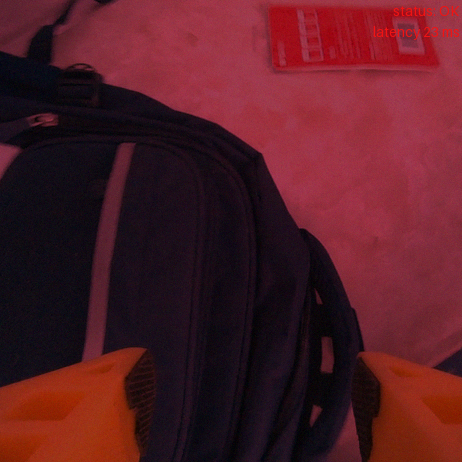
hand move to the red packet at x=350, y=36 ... right: 9.5 cm, then up: 7.5 cm, then forward: 35.2 cm
